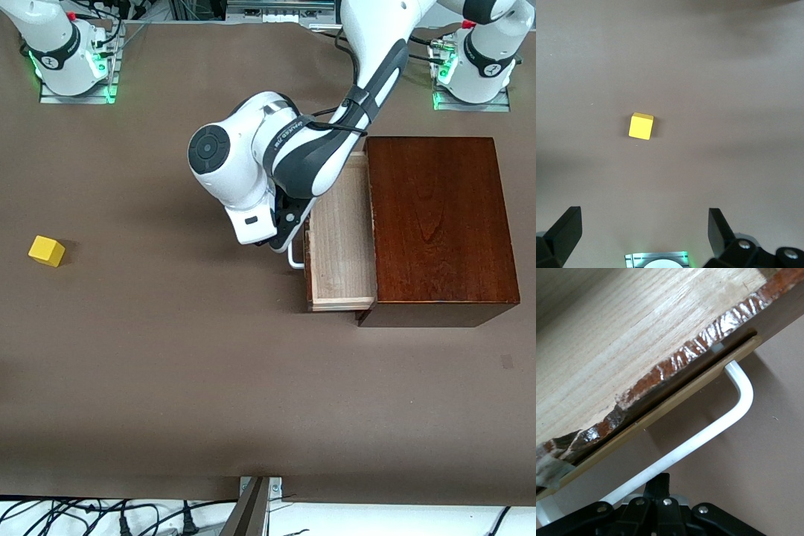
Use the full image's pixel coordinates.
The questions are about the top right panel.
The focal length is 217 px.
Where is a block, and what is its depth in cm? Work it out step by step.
Pixel: (641, 125)
Opposite edges: (638, 138), (643, 114)
Apparent span = sqrt((643 - 638)**2 + (138 - 114)**2) = 25 px
Actual span ~ 5.5 cm
Distance from the camera = focal length * actual span / apparent span = 217 * 5.5 / 25 = 47.7 cm
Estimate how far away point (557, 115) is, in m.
0.542
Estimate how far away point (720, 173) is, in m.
0.589
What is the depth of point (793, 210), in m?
0.623
